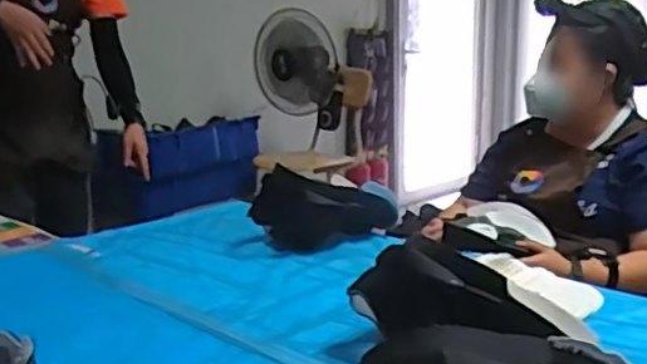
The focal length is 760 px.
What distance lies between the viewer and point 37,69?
204.7 centimetres

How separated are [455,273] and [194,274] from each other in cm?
53.6

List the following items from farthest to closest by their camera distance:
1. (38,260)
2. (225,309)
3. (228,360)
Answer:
(38,260), (225,309), (228,360)

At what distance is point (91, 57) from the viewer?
2.30 m

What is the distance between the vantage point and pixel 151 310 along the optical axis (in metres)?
1.09

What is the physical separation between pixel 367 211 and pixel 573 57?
59.9cm

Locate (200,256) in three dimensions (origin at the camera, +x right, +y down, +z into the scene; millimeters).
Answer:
(-214, 130, 1317)

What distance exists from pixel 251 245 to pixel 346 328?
41.4 centimetres

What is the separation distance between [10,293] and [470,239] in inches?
32.97

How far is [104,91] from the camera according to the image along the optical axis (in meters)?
2.31

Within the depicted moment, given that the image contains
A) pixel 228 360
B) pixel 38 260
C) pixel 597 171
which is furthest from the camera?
pixel 597 171

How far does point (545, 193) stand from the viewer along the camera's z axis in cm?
160.0

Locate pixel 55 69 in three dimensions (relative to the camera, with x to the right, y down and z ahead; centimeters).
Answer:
(-76.5, -32.1, 219.0)

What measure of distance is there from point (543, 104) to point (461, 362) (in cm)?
116.6

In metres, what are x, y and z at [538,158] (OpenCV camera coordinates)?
(0.484, -0.052, 1.720)

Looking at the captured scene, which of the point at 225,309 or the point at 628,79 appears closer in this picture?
the point at 225,309

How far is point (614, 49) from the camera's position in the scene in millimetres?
1594

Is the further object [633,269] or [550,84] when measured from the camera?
[550,84]

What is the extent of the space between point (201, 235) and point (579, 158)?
807 millimetres

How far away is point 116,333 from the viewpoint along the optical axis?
3.283ft

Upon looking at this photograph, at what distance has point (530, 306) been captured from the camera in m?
0.81

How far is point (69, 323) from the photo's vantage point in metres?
1.05

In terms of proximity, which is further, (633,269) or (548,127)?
(548,127)
